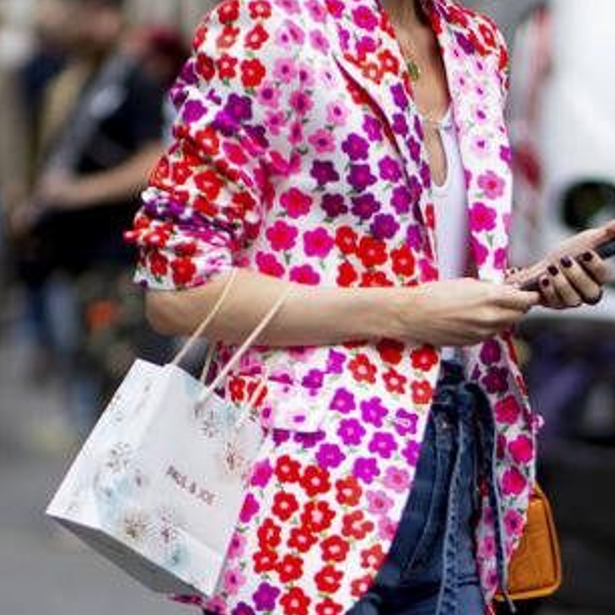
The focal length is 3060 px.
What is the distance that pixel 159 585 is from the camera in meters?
3.50

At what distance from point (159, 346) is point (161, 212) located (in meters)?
7.45

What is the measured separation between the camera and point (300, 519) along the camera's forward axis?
349cm

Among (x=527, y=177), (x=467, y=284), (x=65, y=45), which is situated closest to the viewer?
(x=467, y=284)

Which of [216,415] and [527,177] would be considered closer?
[216,415]

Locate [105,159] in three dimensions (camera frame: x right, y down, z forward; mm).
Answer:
(-739, -540, 11204)

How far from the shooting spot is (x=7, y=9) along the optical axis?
2883 cm

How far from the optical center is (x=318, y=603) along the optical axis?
11.4ft

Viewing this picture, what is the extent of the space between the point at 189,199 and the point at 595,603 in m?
4.44

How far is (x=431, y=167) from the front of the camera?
11.9 feet

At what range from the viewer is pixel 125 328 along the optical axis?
36.6 feet

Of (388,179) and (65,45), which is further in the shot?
(65,45)

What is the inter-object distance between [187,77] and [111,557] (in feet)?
1.87

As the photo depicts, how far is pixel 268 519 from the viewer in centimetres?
349

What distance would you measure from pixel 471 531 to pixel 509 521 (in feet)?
0.20

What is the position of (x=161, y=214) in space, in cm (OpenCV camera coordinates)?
(-17, -11, 354)

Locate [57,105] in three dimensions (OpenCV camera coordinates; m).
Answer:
(-0.96, -0.77, 11.70)

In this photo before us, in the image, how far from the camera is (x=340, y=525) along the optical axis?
3.48m

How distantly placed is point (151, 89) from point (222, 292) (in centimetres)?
781

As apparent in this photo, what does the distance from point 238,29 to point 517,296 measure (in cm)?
46

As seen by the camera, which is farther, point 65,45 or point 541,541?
point 65,45

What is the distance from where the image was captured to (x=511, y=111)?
9496 mm

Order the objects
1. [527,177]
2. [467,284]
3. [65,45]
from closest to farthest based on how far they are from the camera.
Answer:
1. [467,284]
2. [527,177]
3. [65,45]
